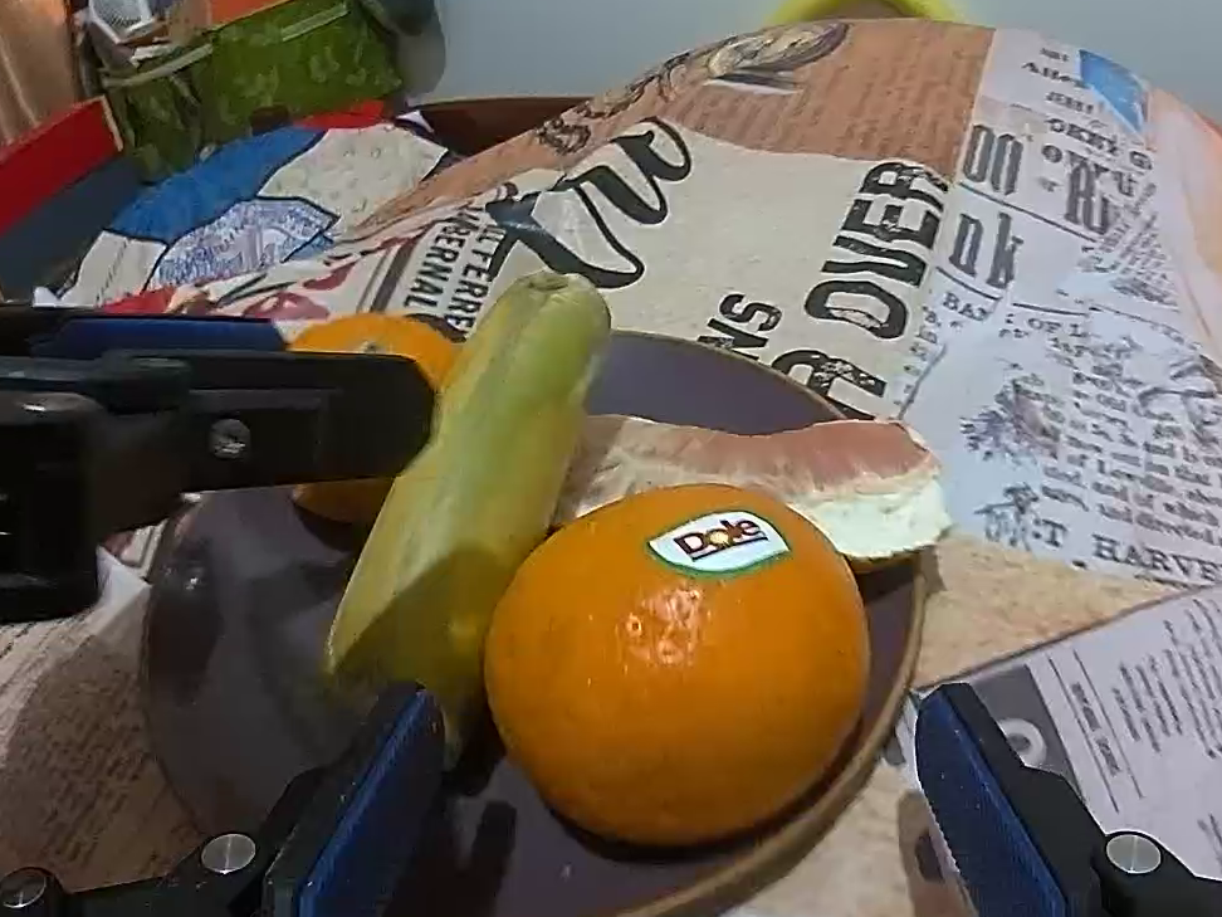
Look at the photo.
[request] Depth to the orange at pixel (680, 654), please.
A) 505 mm B) 110 mm C) 236 mm
[reply] B
[request] What distance is there between the peeled pomelo segment at pixel (861, 478) and the dark plate at pixel (247, 585)?
A) 162 mm B) 113 mm
[reply] A
[request] How wide does the hand have to open to take the orange at pixel (680, 654)?
A) 64 mm B) 41 mm C) 26 mm
[reply] A
